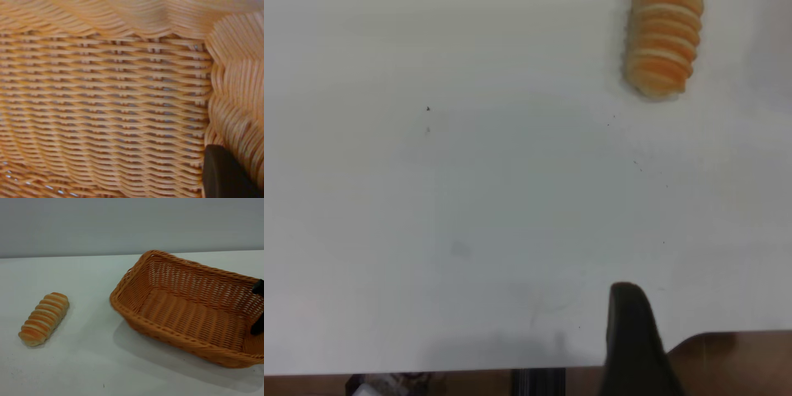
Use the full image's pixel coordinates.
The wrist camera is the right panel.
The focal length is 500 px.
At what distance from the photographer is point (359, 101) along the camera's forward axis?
0.470m

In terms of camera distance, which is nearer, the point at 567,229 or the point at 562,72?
the point at 567,229

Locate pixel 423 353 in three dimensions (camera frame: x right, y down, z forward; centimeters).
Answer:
(-9.0, 12.3, 41.8)

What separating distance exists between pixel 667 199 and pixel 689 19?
0.536ft

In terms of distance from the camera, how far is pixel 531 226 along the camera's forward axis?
0.446 meters

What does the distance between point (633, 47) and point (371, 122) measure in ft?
0.817

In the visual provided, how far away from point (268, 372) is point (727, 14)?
1.729ft

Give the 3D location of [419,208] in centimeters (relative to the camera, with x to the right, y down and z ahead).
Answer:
(-10.1, 0.5, 44.7)

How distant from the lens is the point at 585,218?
44.9 cm

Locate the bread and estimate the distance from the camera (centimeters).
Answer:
(664, 45), 45.0 centimeters

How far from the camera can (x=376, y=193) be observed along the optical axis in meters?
0.449

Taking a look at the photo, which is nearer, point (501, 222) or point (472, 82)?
point (501, 222)

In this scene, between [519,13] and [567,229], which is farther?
[519,13]

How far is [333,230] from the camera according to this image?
440mm

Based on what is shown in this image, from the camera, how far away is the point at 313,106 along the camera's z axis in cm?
46.7

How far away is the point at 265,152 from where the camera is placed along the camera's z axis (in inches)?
17.93

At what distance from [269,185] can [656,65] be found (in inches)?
14.04

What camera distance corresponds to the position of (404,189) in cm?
45.1
